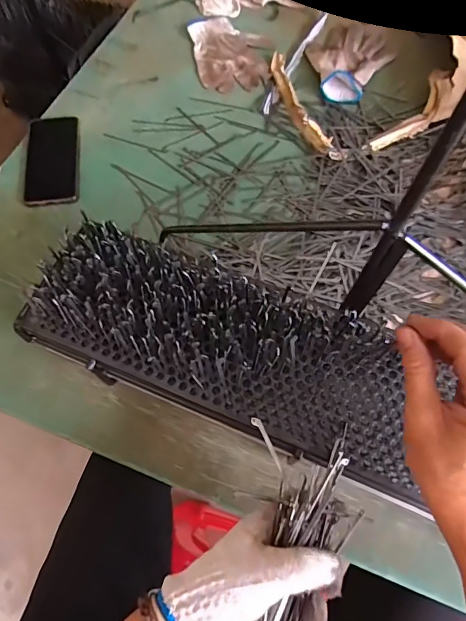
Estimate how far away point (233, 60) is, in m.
0.70
